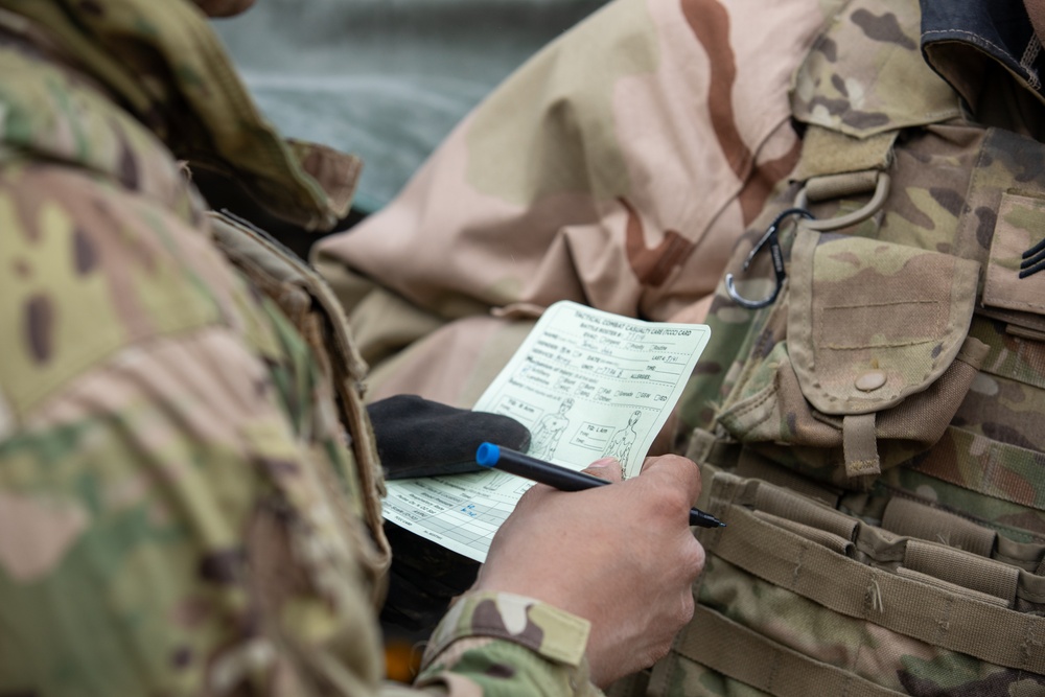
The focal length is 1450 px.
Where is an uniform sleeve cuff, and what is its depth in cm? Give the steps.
Pixel: (513, 625)
Edges: (442, 621), (586, 633)
Size in the image = √((586 - 442)² + (633 - 621)²) = 144 px
True size ≈ 7.5 cm
Depth = focal length × true size / size in the image = 1450 × 7.5 / 144 = 75.5 cm
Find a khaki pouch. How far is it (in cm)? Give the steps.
Pixel: (861, 357)
Edges: (784, 456), (941, 255)
Size in the image = √((941 - 784)² + (456 - 255)²) = 255 px
True size ≈ 16.9 cm
Depth = focal length × true size / size in the image = 1450 × 16.9 / 255 = 96.1 cm
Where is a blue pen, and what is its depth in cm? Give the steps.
Pixel: (559, 477)
Edges: (478, 451), (724, 525)
Size in the image = √((724 - 478)² + (525 - 451)²) = 257 px
True size ≈ 14.5 cm
Depth = focal length × true size / size in the image = 1450 × 14.5 / 257 = 81.8 cm
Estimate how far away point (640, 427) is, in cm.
91.2
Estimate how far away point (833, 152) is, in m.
1.063
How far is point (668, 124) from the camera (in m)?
1.164
